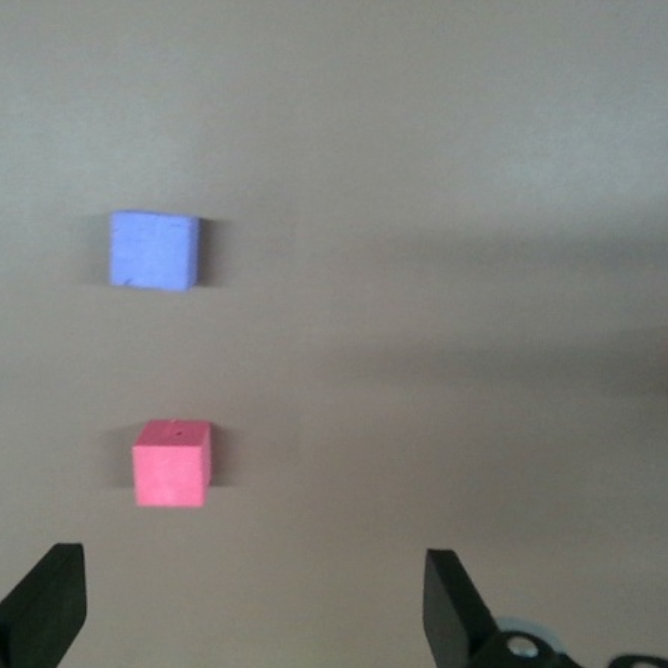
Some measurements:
If paint floods the photo upward from the bottom, does the purple-blue cube at (153, 244) stay clear of it longer than the pink block at (173, 447)?
Answer:
yes
To drag the purple-blue cube at (153, 244) toward the centre of the photo, which way should it be pulled, left or right?
Answer:
right
